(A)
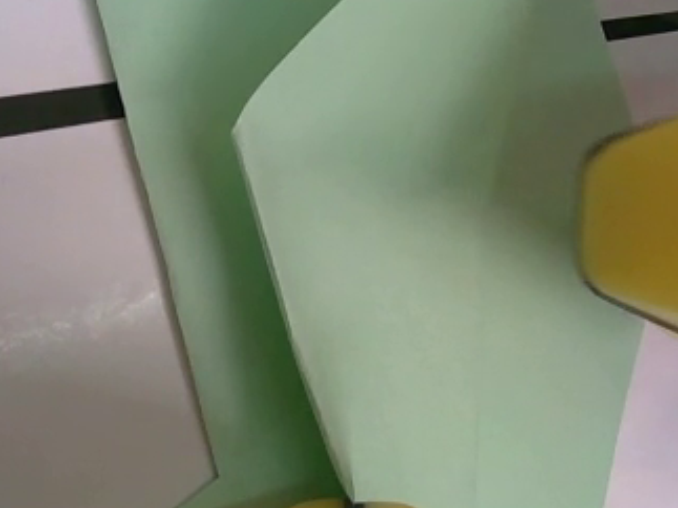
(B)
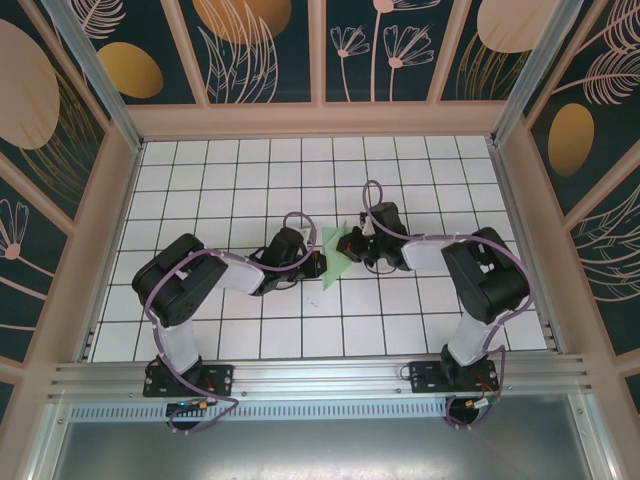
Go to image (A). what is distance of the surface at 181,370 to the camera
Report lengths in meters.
about 0.091 m
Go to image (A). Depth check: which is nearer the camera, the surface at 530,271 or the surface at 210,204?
the surface at 210,204
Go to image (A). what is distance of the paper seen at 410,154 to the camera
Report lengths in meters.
about 0.112 m
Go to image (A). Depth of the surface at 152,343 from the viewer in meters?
about 0.089 m
